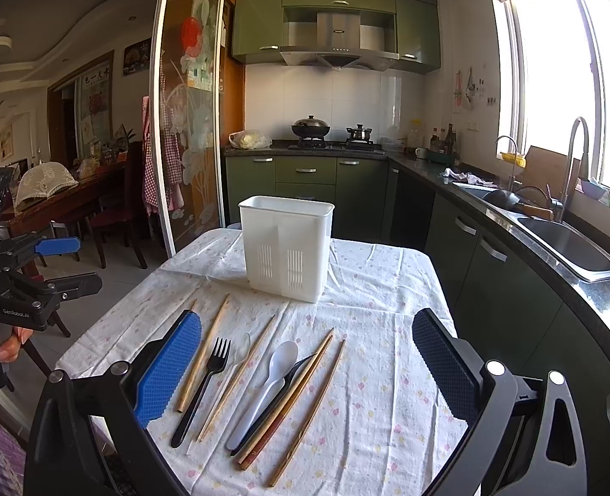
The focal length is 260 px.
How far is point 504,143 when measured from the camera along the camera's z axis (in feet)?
3.758

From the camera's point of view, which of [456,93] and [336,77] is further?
[336,77]

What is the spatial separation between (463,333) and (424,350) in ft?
2.793

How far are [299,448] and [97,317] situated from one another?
5.613 feet

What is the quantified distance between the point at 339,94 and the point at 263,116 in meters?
0.755

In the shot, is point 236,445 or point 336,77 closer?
point 236,445

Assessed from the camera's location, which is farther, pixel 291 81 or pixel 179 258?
pixel 291 81

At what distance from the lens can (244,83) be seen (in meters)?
2.094

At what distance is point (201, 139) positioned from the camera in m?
1.530

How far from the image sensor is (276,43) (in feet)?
5.295

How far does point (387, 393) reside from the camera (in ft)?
0.896

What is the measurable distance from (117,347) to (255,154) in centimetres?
180.6

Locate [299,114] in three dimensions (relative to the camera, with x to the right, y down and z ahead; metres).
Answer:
(-0.054, -1.248, 2.220)

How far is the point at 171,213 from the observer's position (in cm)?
128.1

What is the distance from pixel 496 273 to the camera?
0.588 meters

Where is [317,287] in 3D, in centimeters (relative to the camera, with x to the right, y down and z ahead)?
(2.0, 6.3, 41.8)

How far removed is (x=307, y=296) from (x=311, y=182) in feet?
5.391

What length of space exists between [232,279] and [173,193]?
3.493ft

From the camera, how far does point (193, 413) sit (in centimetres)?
23.6

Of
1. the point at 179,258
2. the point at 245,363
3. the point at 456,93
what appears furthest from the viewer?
the point at 456,93

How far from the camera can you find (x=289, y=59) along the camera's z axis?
177.4 centimetres

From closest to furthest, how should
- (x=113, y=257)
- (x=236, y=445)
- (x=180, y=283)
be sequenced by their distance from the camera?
(x=236, y=445)
(x=180, y=283)
(x=113, y=257)

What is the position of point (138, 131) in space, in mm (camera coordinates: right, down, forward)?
(-1877, -1306, 2279)
